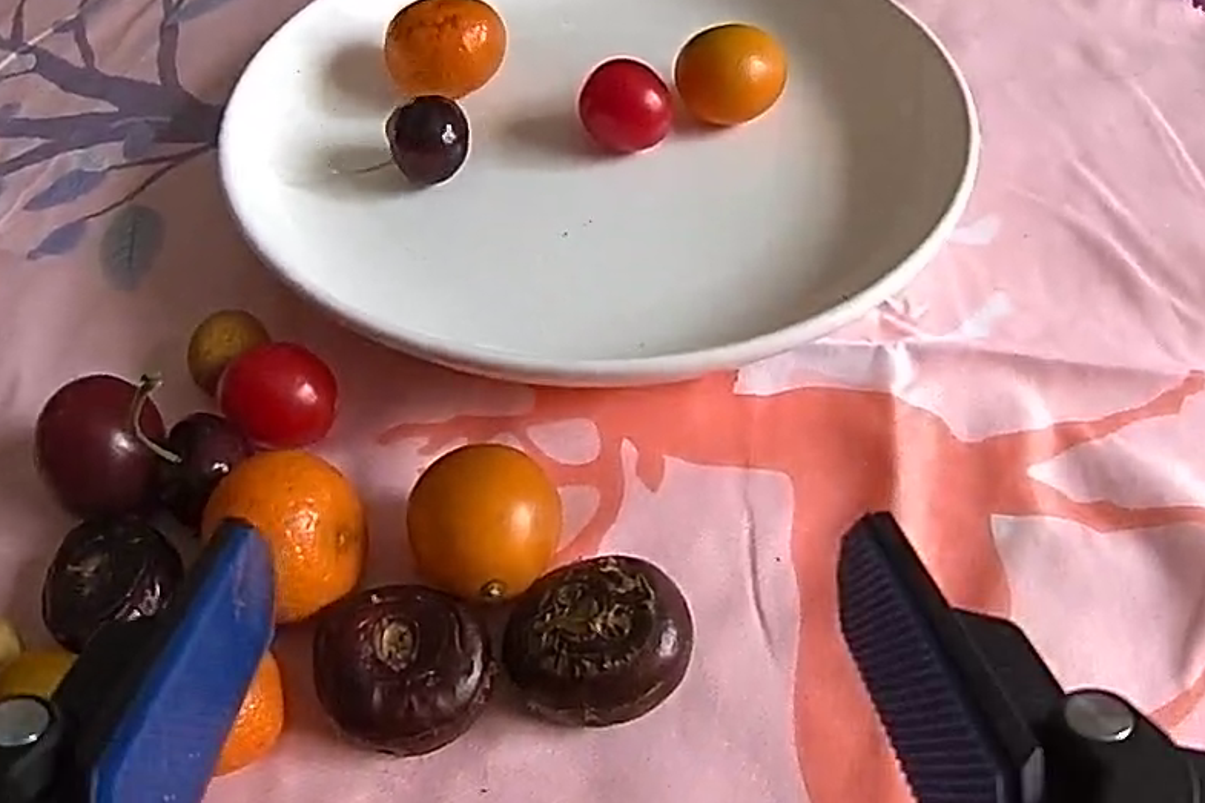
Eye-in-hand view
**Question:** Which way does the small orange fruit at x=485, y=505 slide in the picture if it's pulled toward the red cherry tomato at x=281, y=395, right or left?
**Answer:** Left.

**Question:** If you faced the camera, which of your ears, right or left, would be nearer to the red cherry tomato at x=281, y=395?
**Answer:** Right.

